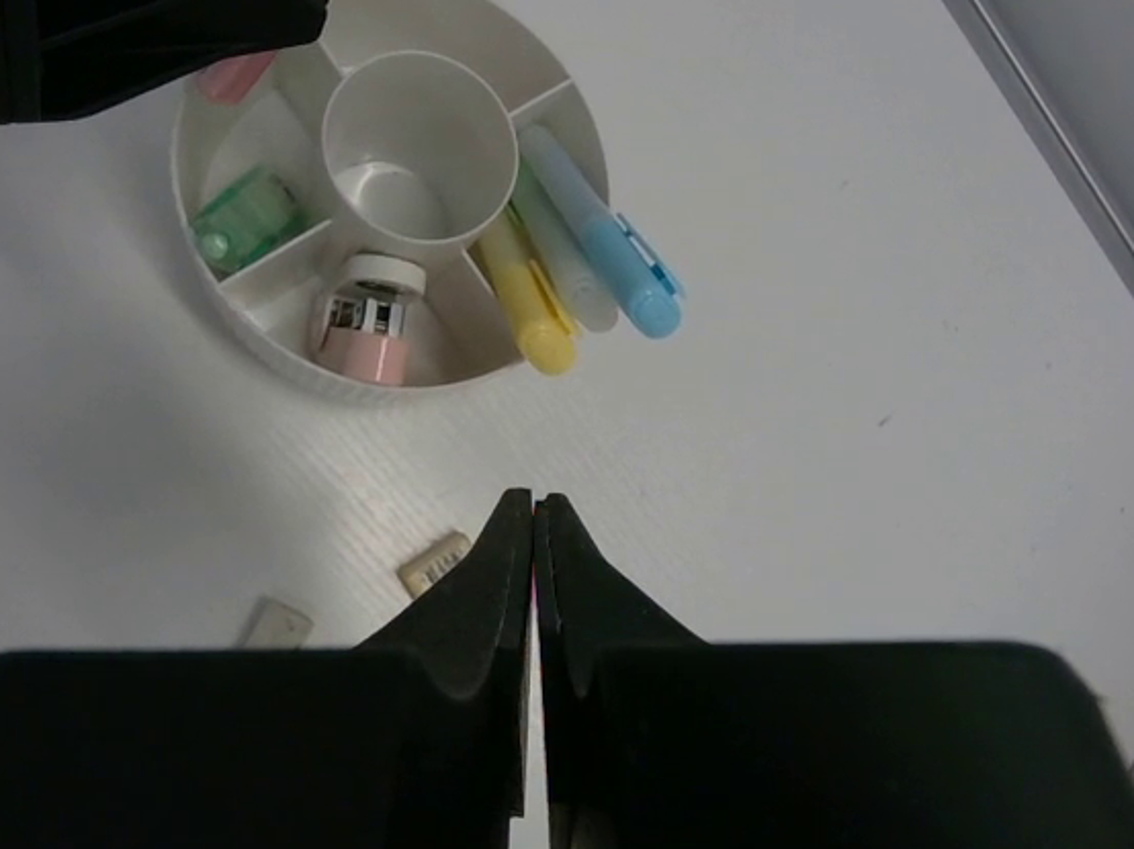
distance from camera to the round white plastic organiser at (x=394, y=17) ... 29.3 cm.
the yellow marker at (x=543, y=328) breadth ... 1.8 cm.
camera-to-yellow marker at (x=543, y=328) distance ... 25.2 cm.
